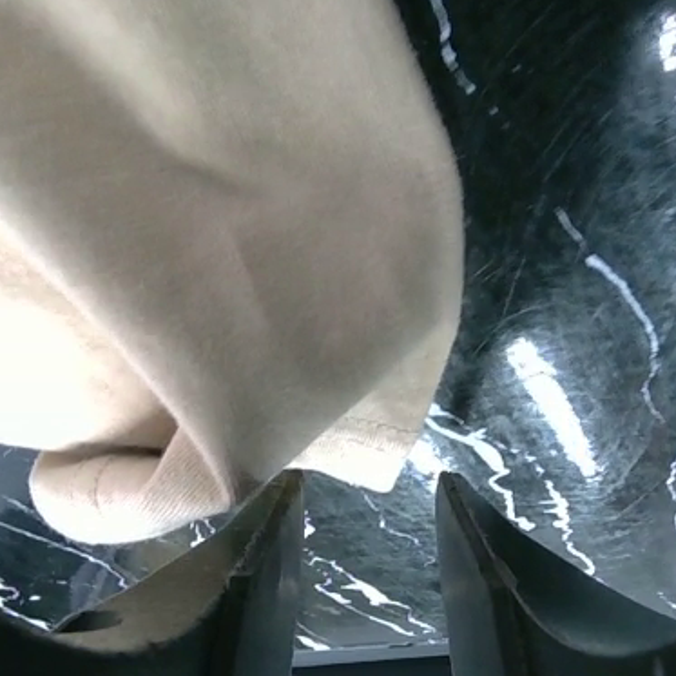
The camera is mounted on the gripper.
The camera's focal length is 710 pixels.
[request] How far is the fingertip position from the tan cloth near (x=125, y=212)? (Unit: inches)
[reply] 3.0
